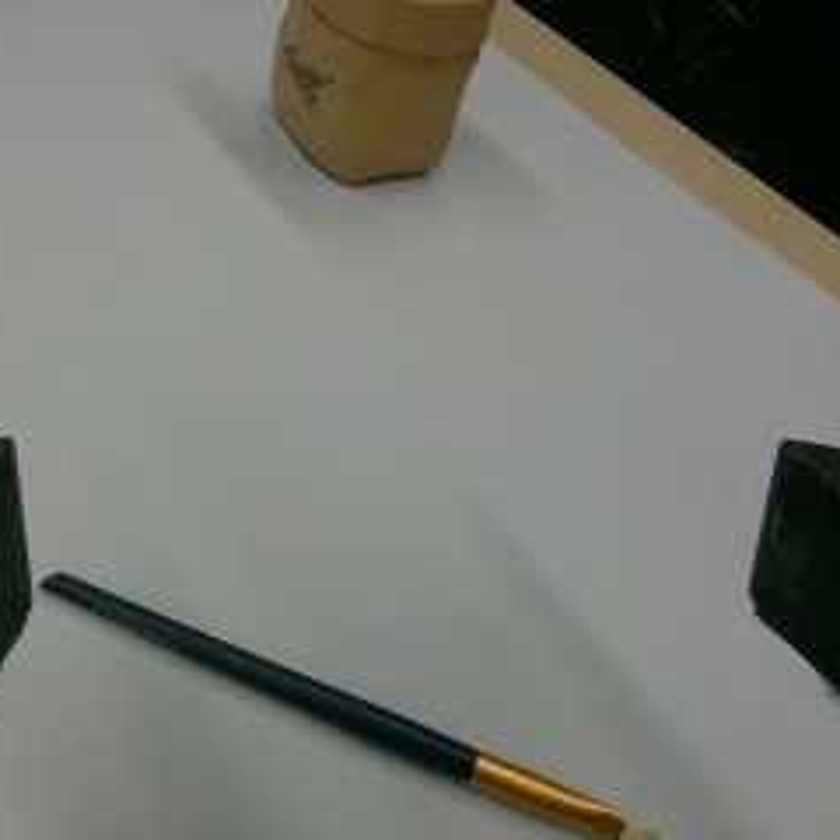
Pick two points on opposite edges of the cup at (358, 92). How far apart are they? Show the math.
True size ≈ 7.9 cm
Endpoints: (274, 92), (463, 92)
Size in the image = 463 - 274 = 189 px
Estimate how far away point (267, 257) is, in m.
0.274
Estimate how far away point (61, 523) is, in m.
0.193
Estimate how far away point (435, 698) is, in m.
0.182
